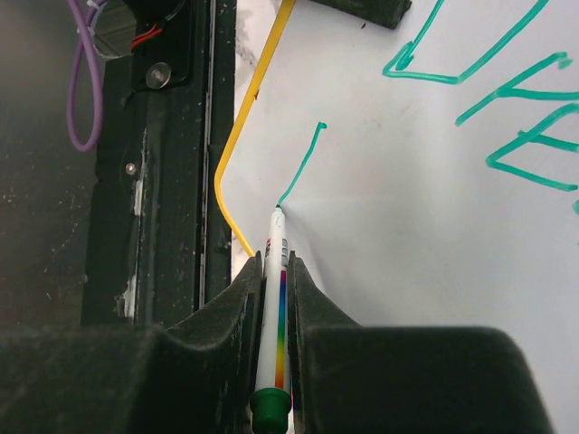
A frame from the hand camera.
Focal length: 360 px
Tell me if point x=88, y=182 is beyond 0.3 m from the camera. Yes.
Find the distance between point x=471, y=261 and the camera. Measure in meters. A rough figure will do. About 0.13 m from the camera.
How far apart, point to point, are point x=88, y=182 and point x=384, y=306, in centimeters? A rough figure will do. That's roughly 34 cm.
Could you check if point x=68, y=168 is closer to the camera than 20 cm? No.
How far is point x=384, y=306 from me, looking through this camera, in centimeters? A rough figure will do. Somewhere near 17 cm.
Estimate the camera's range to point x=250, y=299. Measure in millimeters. 106 mm.
